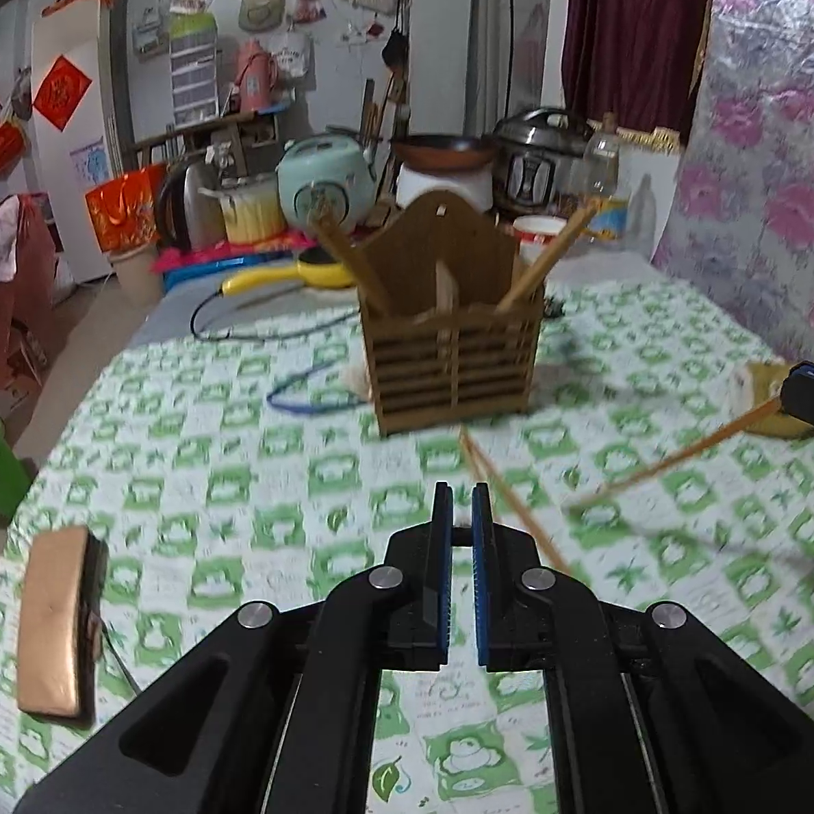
Is the green-and-white leaf-patterned cloth near x=218, y=500 sitting left or right of the slatted wooden utensil holder near x=446, y=361 in the photo?
[1] right [2] left
2
which direction in depth does the yellow pan near x=313, y=265 travel to get to the green-and-white leaf-patterned cloth near x=218, y=500: farther from the camera or closer to it?
[1] farther [2] closer
2
In camera terms, the target is the yellow pan near x=313, y=265: what left/right, up/down and forward/back move should the slatted wooden utensil holder near x=446, y=361 make to get there?
[1] 0.229 meters to the left, 0.180 meters up, 0.295 meters forward [2] 0.229 meters to the right, 0.180 meters up, 0.295 meters forward [3] 0.229 meters to the right, 0.180 meters down, 0.295 meters forward [4] 0.229 meters to the left, 0.180 meters down, 0.295 meters forward
1
Would you say the slatted wooden utensil holder near x=446, y=361 is narrower than 0.2 meters?
[1] Yes [2] No
1
With respect to the image's vertical axis, is the green-and-white leaf-patterned cloth near x=218, y=500 displaced down or up from the yellow pan near x=313, y=265?
[1] up [2] down
2
